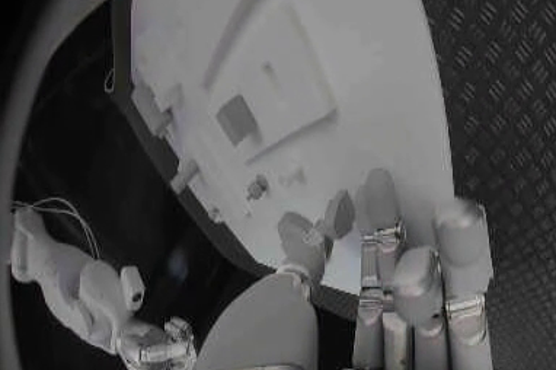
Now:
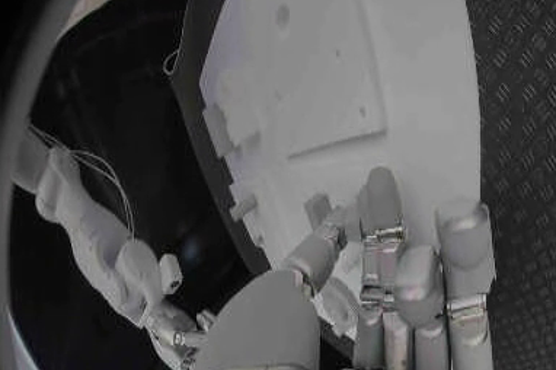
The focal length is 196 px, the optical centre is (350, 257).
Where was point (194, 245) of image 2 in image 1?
[178, 259]
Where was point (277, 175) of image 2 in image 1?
[205, 120]
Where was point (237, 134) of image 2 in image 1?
[162, 97]
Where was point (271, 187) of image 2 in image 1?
[206, 139]
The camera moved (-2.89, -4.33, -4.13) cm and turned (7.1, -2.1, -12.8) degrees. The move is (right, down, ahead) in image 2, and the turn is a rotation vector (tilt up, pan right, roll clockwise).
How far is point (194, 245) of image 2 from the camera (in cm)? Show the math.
Same point in image 1: (178, 259)
Lens distortion: too large to triangulate
Estimated depth ~ 96.2 cm
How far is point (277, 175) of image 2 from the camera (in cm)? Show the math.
Same point in image 1: (205, 120)
Lens distortion: too large to triangulate
Estimated depth ~ 20.3 cm
